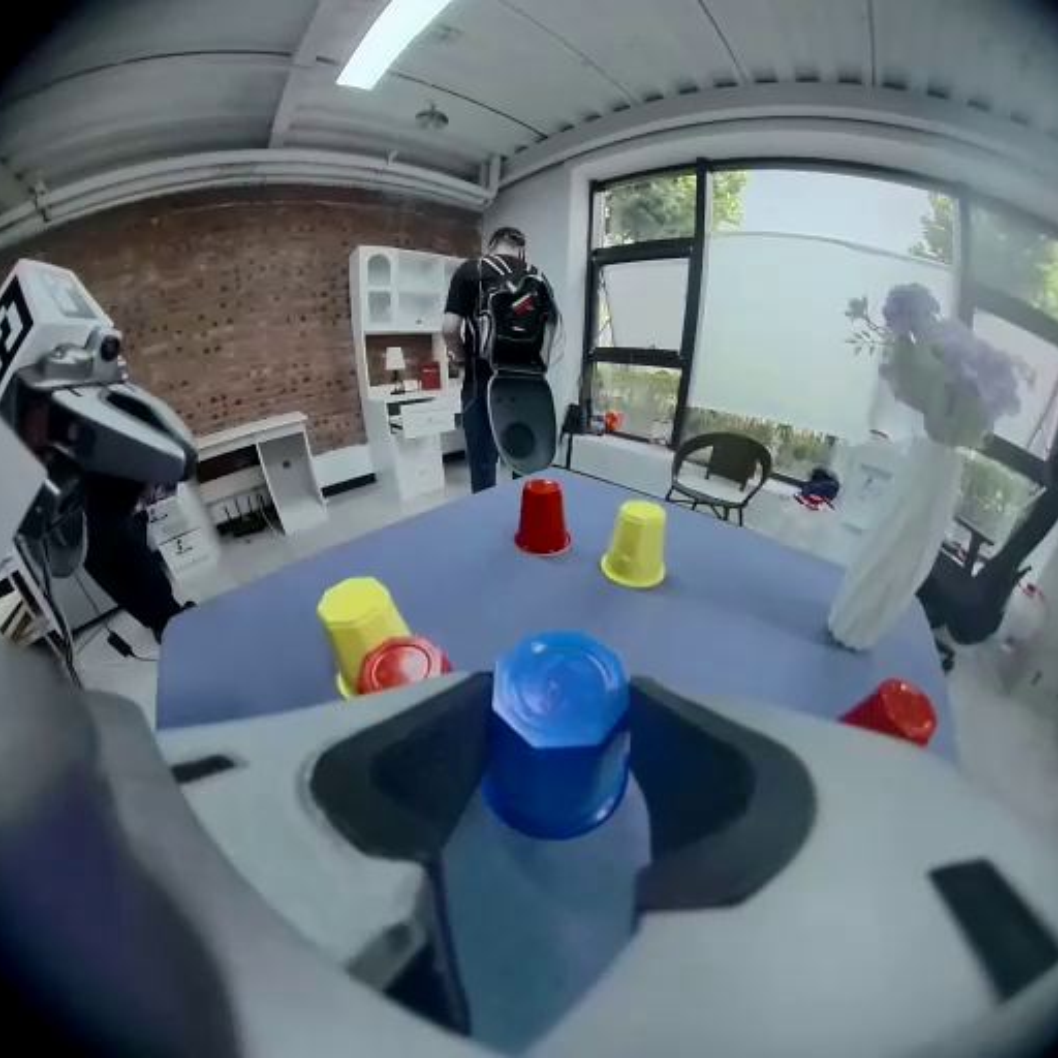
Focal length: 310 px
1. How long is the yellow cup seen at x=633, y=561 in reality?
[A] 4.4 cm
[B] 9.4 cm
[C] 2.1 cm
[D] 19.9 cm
[B] 9.4 cm
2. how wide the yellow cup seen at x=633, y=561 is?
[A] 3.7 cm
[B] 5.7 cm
[B] 5.7 cm
